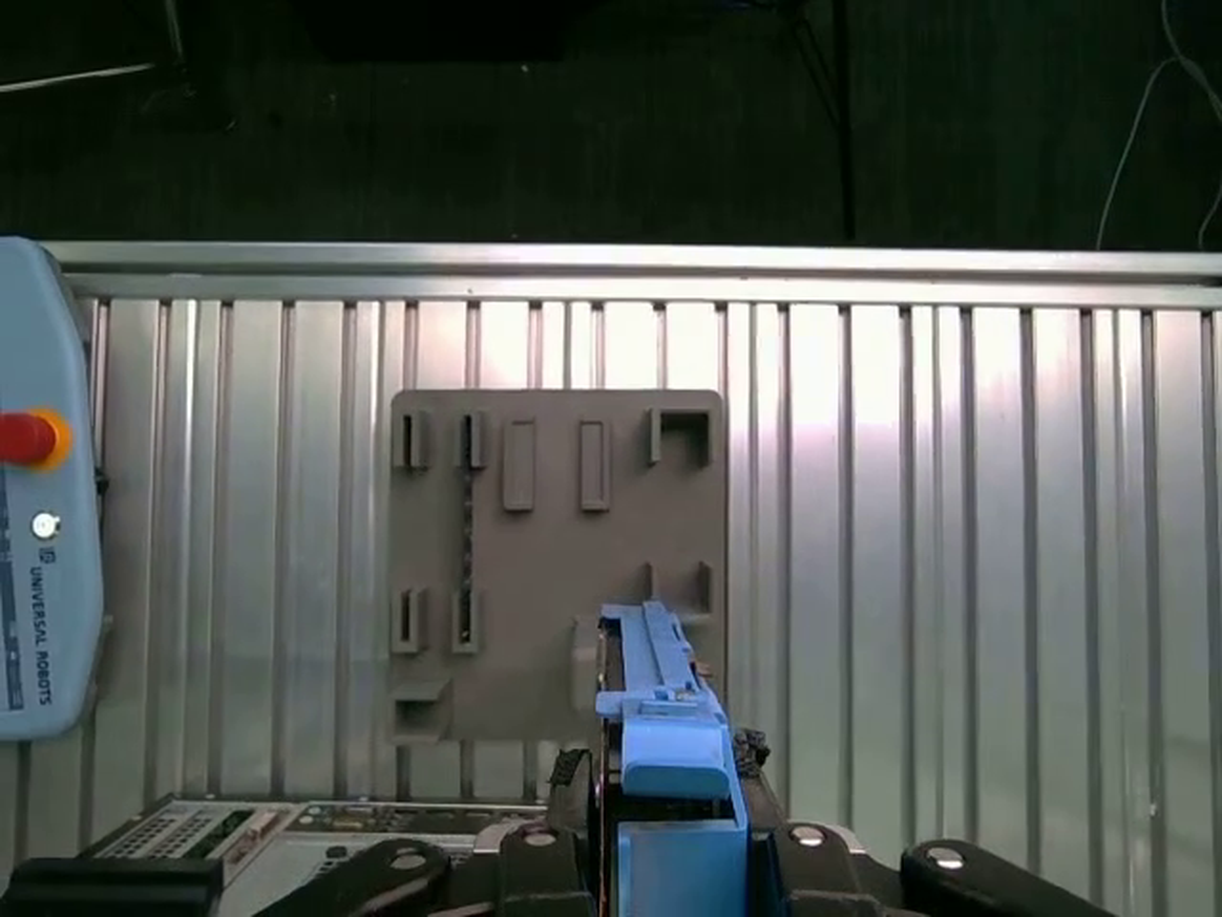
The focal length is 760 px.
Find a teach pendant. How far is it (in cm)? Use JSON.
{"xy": [41, 553], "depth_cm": 43.4}
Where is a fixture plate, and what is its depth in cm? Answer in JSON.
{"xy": [554, 553], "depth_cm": 46.5}
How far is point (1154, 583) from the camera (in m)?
0.478
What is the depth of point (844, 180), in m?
1.292
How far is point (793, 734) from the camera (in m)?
0.474
